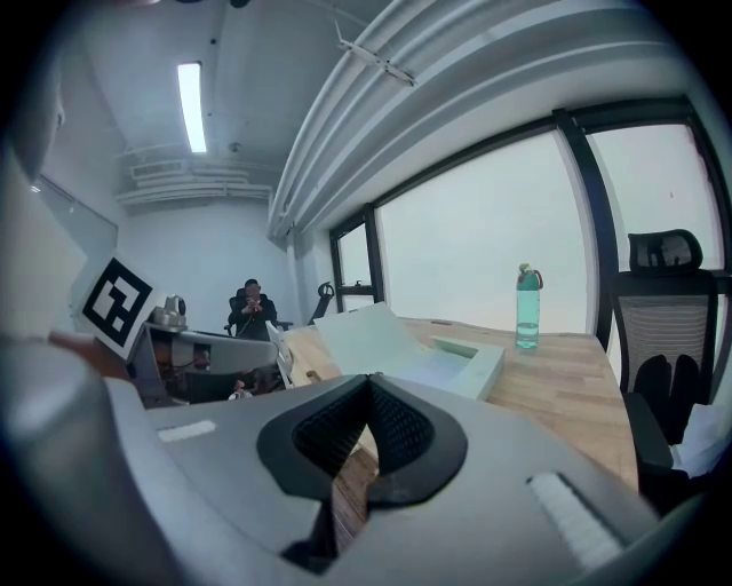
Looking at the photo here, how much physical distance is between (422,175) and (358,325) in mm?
1191

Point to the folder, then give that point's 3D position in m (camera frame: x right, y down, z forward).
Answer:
[402, 342], at (0.115, 0.190, 0.588)

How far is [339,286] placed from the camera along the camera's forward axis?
96.31 inches

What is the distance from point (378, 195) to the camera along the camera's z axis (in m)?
1.49

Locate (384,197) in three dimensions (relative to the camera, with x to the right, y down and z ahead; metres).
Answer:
(0.141, -0.852, 1.481)

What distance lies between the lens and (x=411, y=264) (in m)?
1.42

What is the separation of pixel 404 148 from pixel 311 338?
1.26m

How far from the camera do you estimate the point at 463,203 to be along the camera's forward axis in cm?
96.6

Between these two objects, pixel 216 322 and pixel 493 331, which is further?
pixel 216 322

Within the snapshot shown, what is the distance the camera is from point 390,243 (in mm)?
1580

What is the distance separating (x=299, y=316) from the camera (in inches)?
107.16

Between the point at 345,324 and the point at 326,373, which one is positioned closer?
the point at 326,373

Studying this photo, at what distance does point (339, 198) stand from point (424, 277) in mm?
1155

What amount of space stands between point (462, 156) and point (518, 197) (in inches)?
17.23

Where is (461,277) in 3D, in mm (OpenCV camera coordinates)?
(615, -77, 1069)

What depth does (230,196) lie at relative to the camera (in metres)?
2.21

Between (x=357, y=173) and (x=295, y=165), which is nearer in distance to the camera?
(x=295, y=165)

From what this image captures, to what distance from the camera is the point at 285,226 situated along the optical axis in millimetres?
2383
